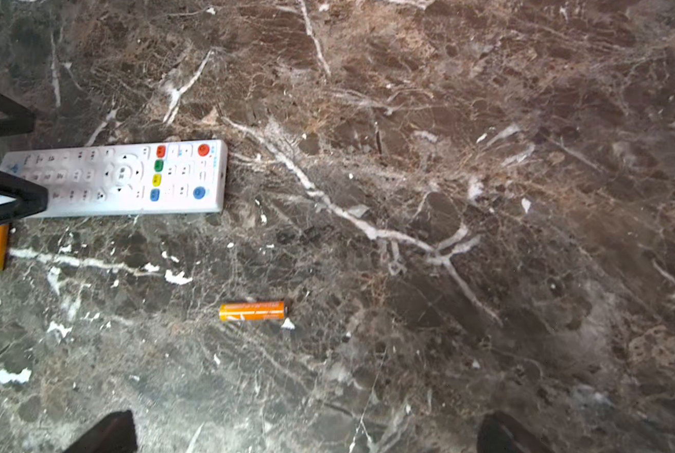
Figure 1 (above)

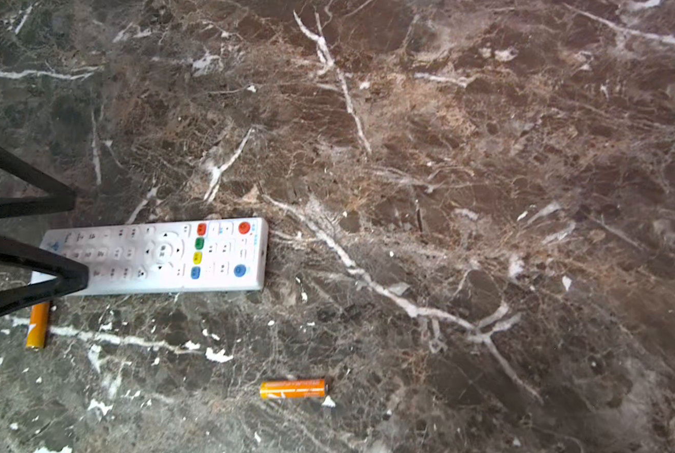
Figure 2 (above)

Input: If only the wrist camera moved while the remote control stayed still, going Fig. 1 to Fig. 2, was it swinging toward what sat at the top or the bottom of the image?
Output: the top
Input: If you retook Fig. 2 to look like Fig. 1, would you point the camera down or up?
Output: down
